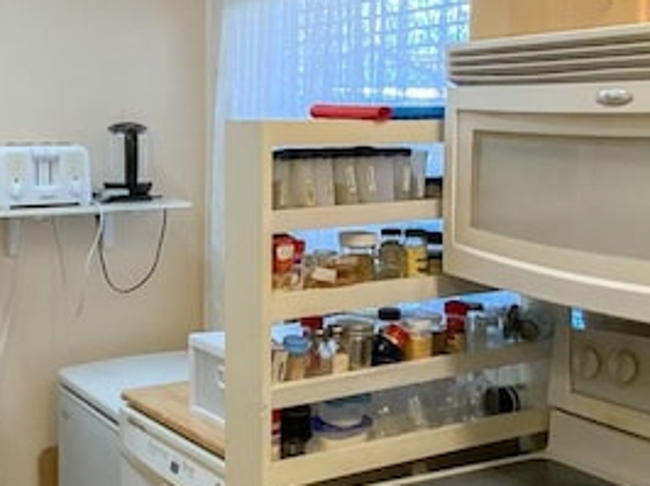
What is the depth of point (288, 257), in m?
1.72
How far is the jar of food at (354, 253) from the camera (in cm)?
183.1
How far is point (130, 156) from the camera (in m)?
3.27
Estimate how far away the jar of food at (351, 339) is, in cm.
181.2
